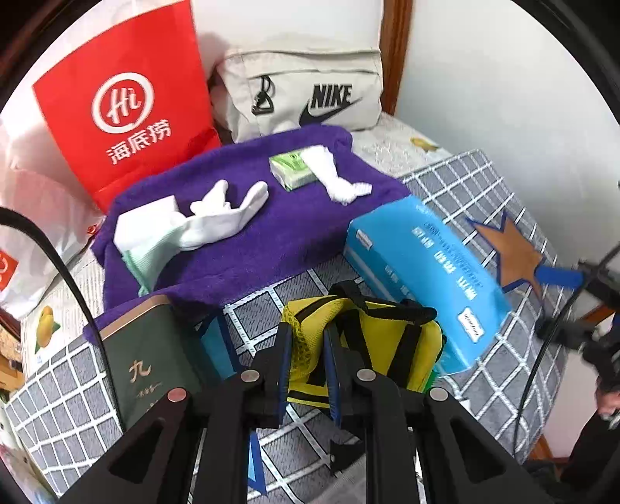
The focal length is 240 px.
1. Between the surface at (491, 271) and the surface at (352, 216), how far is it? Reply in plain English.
I get 19.4 cm.
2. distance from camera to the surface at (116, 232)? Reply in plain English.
20.7 cm.
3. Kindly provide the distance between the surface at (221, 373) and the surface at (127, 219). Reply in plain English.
Straight line: 20.5 cm.
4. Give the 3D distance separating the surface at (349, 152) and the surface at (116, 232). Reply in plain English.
~31.0 cm
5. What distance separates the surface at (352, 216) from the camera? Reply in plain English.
Close to 25.9 cm.
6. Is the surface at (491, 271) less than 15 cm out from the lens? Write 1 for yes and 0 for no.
0
